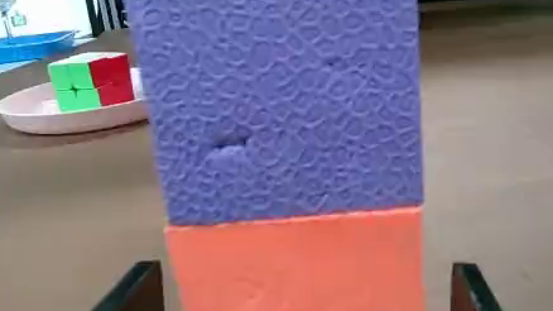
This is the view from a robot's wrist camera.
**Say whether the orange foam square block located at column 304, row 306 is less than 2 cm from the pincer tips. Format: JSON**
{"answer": false}

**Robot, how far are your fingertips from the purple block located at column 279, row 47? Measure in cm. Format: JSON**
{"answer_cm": 8.4}

